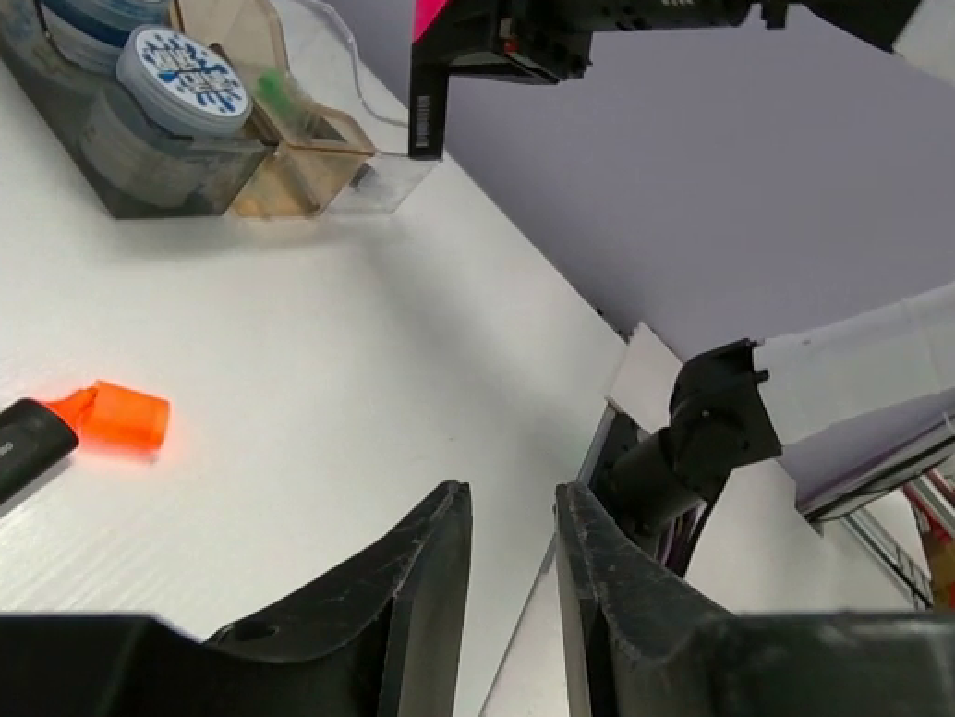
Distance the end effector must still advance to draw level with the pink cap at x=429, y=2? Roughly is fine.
402 mm.
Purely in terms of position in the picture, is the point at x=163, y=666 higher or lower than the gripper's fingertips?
Lower.
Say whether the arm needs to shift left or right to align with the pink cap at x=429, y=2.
Left.
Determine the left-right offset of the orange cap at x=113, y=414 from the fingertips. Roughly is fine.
176 mm to the left.
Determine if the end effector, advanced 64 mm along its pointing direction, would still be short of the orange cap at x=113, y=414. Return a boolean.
True
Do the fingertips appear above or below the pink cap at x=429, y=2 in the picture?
Below.
